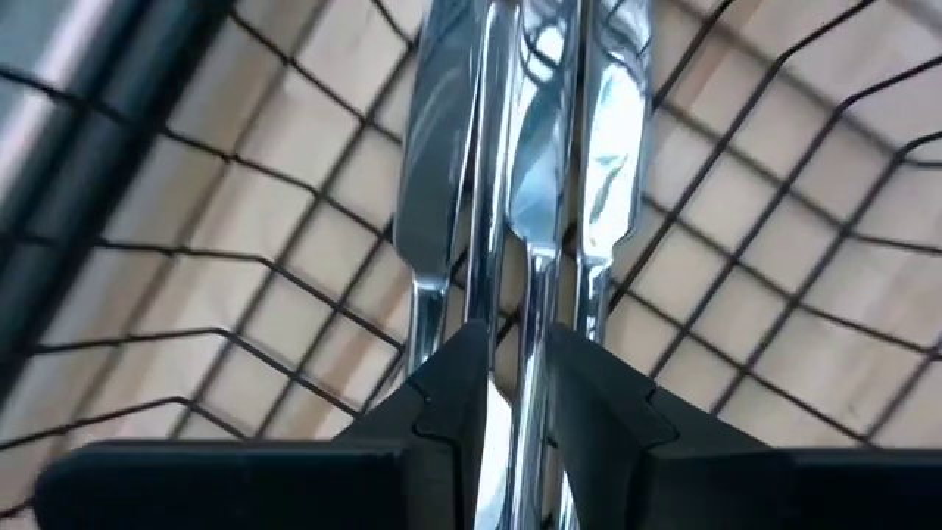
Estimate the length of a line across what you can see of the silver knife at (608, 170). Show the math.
True span ~ 1.8 cm
Endpoints: (580, 170), (642, 172)
Span in pixels = sqrt((642 - 580)**2 + (172 - 170)**2) = 62 px
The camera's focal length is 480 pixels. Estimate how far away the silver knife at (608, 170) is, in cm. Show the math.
Distance from the camera = focal length * true span / span in pixels = 480 * 1.8 / 62 = 13.9 cm
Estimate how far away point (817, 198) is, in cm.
15.3
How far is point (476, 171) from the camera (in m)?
0.144
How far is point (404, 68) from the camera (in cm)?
14.9
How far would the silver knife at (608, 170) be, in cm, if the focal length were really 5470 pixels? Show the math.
Distance from the camera = focal length * true span / span in pixels = 5470 * 1.8 / 62 = 158.8 cm
